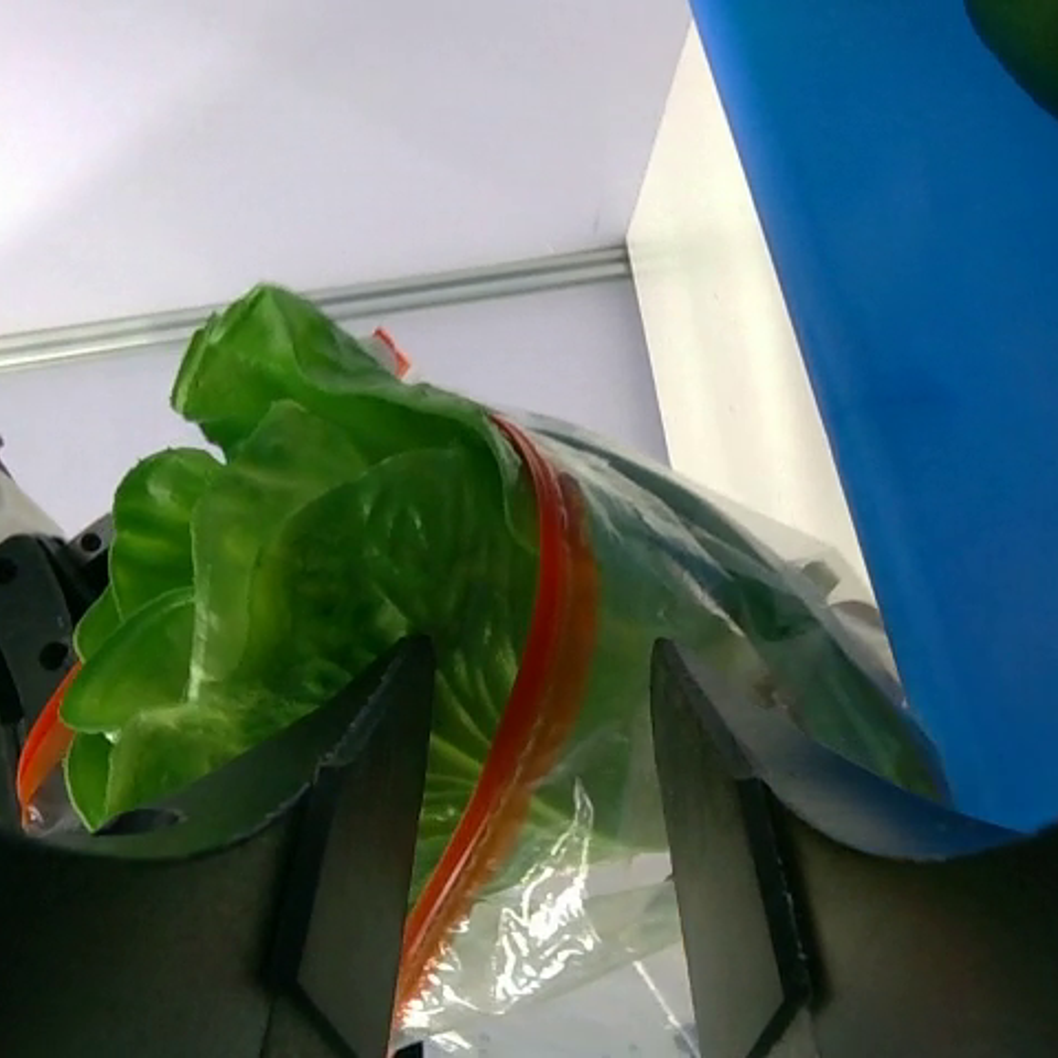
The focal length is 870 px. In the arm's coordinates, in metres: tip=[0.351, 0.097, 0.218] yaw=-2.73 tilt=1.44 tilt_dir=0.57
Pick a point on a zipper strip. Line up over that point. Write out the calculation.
Zipper strip: at (545, 640)
Going straight down, the gripper lands at: (538, 650)
Gap right in the image ~ 0.002 m
Gap up in the image ~ 0.008 m
Image right, in the arm's axes = (cos(yaw), sin(yaw)) = (cos(-2.73), sin(-2.73)) = (-0.916, -0.400)
Image up, in the arm's axes = (-sin(yaw), cos(yaw)) = (0.400, -0.916)
Move = gap right * image right + gap up * image up = 0.002 * (-0.916, -0.400) + 0.008 * (0.400, -0.916) = (0.001, -0.008) m
New position = tip + move = (0.351, 0.097) + (0.001, -0.008) = (0.352, 0.089) m
Length of the move = sqrt(0.001**2 + (-0.008)**2) = 0.008 m
Lined up before the move (within 0.02 m)? 0.008 < 0.02, so yes
